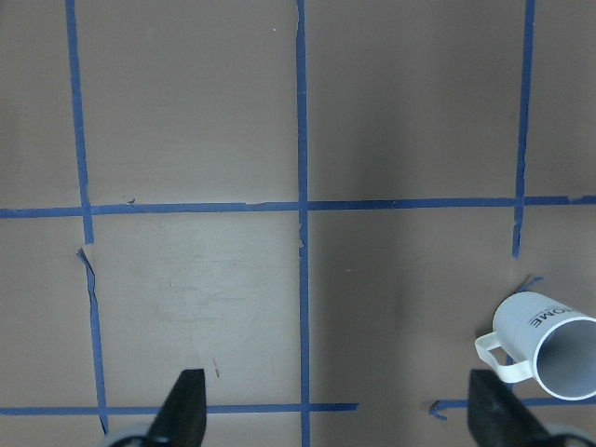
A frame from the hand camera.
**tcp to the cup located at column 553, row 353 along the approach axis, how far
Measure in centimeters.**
29.9

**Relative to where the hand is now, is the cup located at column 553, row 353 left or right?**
right

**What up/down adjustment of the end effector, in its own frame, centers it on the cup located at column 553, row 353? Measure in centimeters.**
11.5 down

